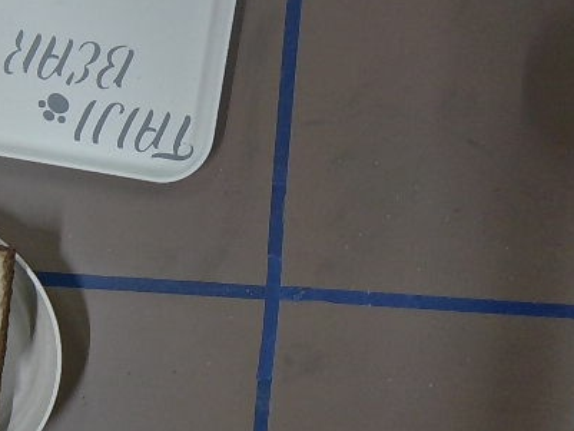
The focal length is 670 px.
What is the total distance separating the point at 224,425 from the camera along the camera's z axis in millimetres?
472

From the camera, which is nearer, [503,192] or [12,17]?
[12,17]

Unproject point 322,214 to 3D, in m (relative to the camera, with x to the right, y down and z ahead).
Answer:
(0.024, -0.001, 0.465)

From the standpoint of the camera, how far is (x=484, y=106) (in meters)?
0.470

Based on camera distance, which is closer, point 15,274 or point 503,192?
point 15,274

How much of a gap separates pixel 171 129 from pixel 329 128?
108 mm

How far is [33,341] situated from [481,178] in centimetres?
33.1

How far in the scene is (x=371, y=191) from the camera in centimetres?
46.7

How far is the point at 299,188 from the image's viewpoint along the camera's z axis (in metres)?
0.461

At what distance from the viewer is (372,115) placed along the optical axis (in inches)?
18.19

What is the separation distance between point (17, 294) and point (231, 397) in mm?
166

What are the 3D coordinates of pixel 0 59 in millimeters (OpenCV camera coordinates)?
(-190, -104, 428)

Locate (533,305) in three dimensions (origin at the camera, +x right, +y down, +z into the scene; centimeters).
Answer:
(17.3, 6.4, 48.8)

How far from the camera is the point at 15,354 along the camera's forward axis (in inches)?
17.77

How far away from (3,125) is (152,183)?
0.351 feet

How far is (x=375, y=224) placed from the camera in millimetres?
470

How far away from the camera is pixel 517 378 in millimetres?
492

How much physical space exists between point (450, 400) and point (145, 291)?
230 millimetres

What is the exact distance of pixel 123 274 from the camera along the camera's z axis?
454 millimetres

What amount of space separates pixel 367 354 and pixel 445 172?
0.454 feet
